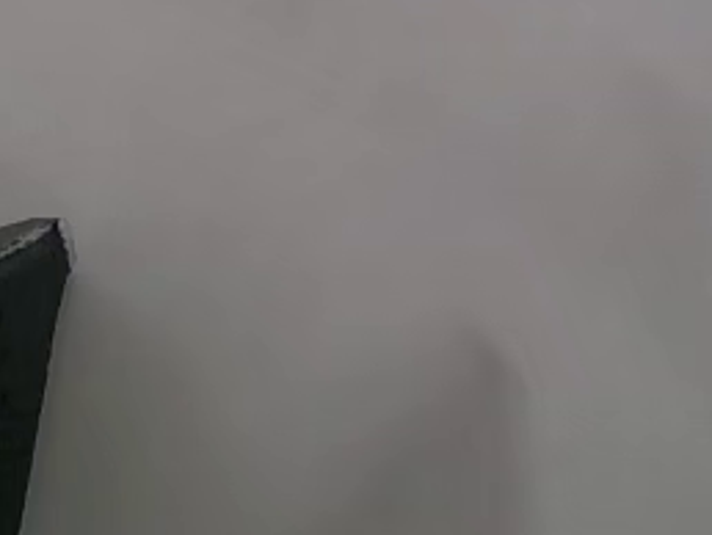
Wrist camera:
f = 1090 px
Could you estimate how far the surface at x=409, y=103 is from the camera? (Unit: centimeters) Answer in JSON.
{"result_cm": 11.9}
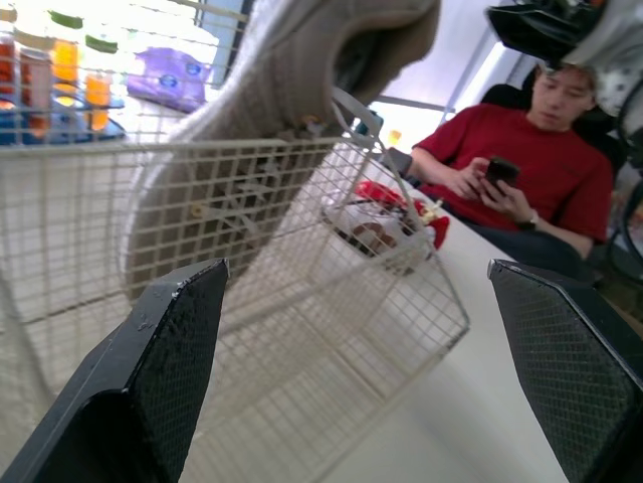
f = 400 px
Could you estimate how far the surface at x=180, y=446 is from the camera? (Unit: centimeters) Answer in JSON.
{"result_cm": 7.1}
